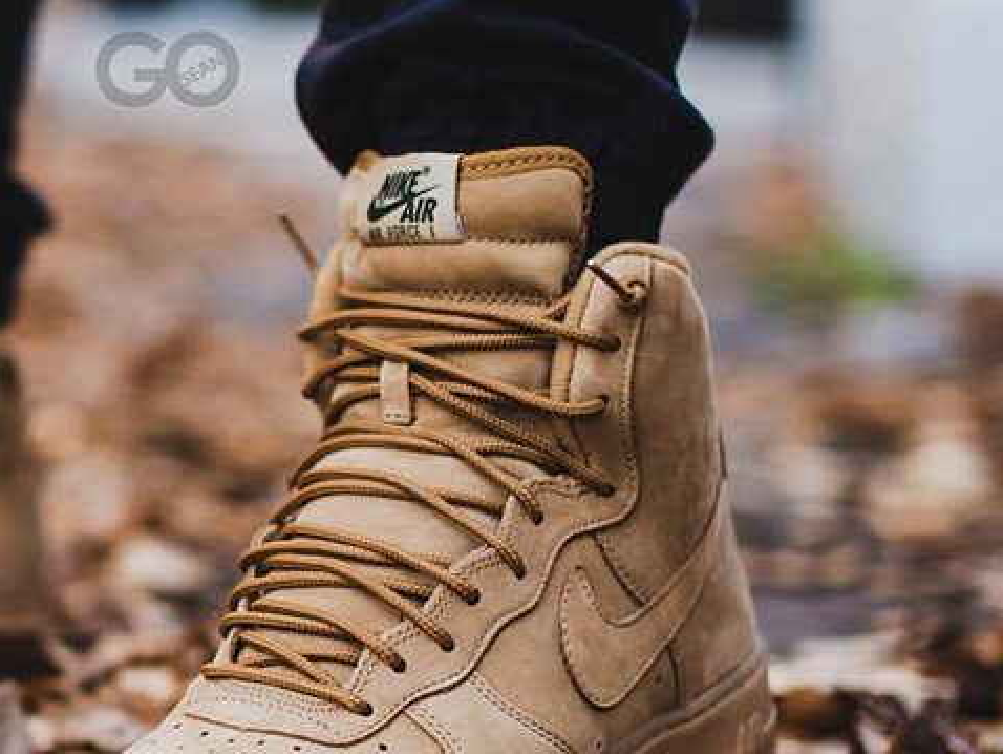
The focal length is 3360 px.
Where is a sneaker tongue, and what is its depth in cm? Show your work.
Location: (445, 261)
Edges: (330, 673), (498, 152)
Apparent size = √((498 - 330)² + (673 - 152)²) = 547 px
Physical size ≈ 14.4 cm
Depth = focal length · physical size / apparent size = 3360 · 14.4 / 547 = 88.5 cm
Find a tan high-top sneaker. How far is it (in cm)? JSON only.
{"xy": [443, 614], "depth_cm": 87.2}
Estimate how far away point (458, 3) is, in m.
0.87
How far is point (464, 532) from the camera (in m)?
0.88
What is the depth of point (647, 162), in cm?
89.2
